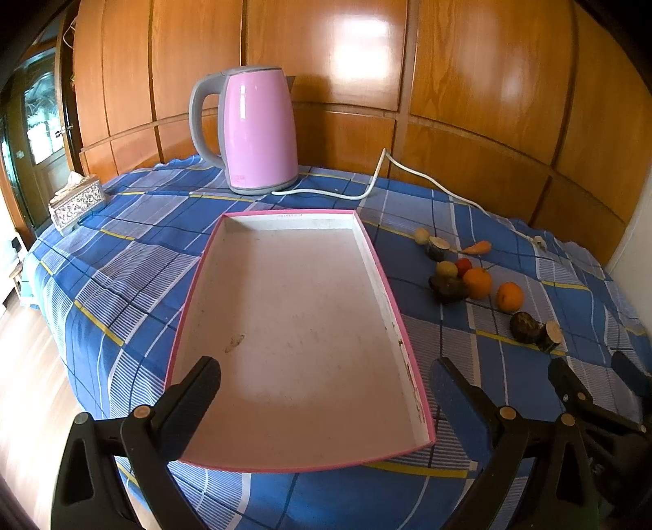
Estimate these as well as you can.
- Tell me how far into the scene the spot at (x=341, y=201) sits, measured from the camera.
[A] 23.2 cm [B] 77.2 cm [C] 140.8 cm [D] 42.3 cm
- [D]
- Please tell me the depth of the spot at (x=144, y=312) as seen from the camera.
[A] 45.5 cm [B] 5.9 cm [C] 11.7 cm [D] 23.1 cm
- [D]
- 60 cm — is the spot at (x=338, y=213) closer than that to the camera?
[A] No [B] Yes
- [B]
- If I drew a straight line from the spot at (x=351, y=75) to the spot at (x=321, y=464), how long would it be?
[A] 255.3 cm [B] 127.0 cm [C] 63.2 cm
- [C]
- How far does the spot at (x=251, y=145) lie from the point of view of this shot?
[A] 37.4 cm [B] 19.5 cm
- [A]
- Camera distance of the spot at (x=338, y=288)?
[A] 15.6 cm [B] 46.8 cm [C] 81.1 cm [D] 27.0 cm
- [D]
